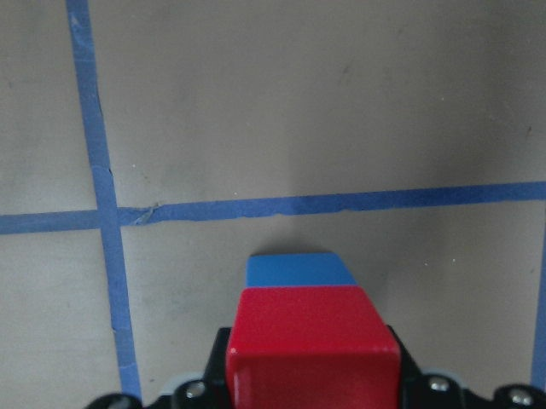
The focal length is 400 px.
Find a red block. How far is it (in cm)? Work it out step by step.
Pixel: (310, 347)
Edge pixels: (228, 347), (397, 347)
Size in pixels = 397 - 228 = 169 px
Physical size ≈ 4.9 cm
Depth = focal length * physical size / size in pixels = 400 * 4.9 / 169 = 11.6 cm
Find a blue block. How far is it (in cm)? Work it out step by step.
Pixel: (313, 268)
Edge pixels: (246, 271), (346, 268)
Size in pixels = sqrt((346 - 246)^2 + (271 - 268)^2) = 100 px
Physical size ≈ 4.8 cm
Depth = focal length * physical size / size in pixels = 400 * 4.8 / 100 = 19.2 cm
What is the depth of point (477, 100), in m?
0.202
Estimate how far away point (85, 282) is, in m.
0.210
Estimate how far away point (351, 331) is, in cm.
12.2
